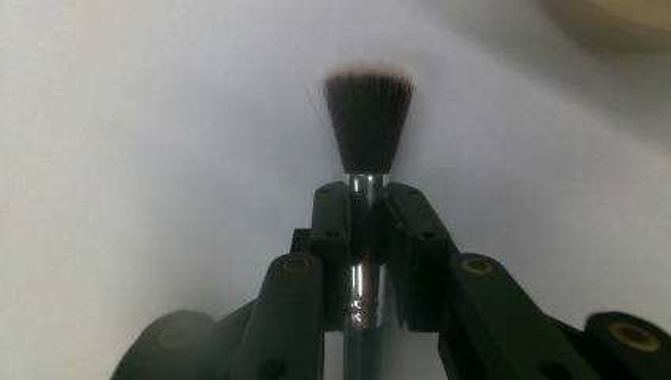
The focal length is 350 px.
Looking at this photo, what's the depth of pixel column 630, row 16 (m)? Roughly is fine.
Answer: I'd say 0.09 metres.
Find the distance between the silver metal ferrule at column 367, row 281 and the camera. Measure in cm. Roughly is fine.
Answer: Somewhere near 9 centimetres.
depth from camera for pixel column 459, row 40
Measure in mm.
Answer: 101 millimetres.
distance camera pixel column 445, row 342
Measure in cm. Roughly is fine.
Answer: Somewhere near 7 centimetres.
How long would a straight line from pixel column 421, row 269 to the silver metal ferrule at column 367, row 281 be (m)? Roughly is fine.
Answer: Close to 0.02 metres.
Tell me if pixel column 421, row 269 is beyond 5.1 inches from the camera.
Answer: no
